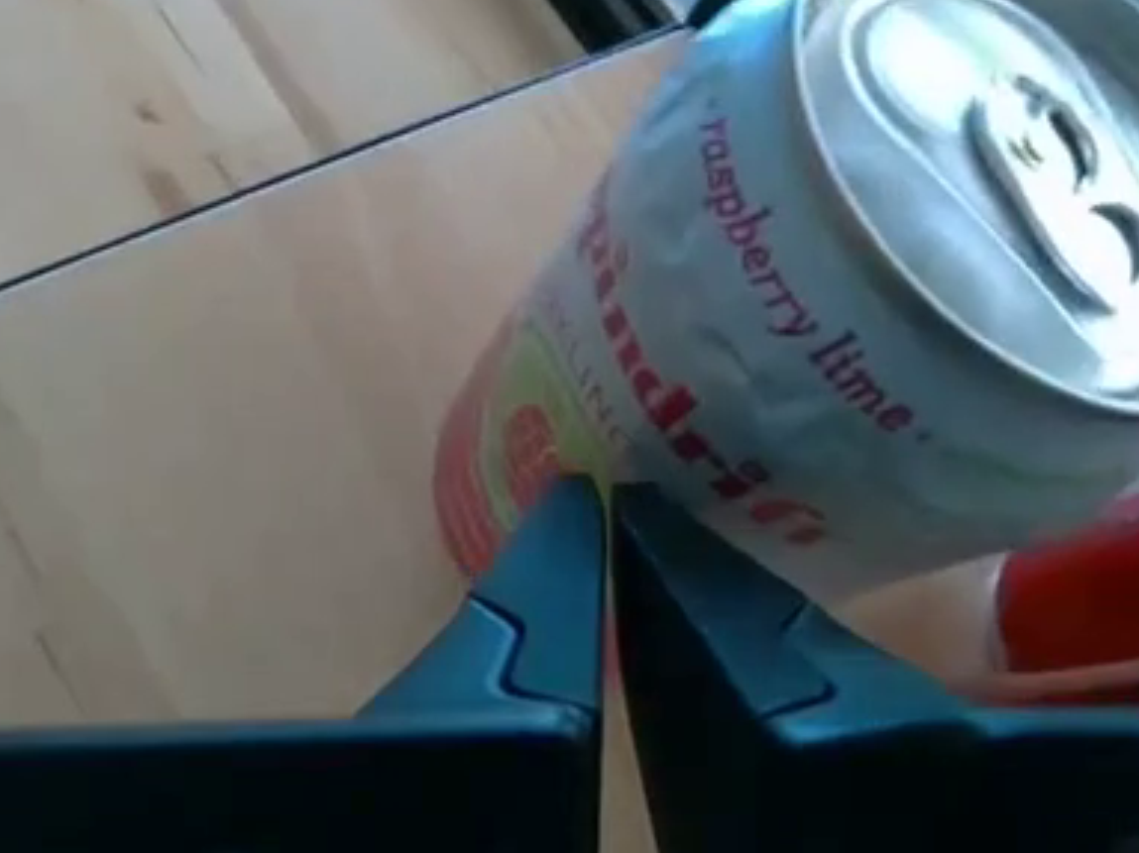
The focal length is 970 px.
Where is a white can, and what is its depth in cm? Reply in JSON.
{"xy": [911, 286], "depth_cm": 8.0}
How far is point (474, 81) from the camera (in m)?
0.29
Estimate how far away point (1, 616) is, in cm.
19.7
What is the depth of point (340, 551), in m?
0.18
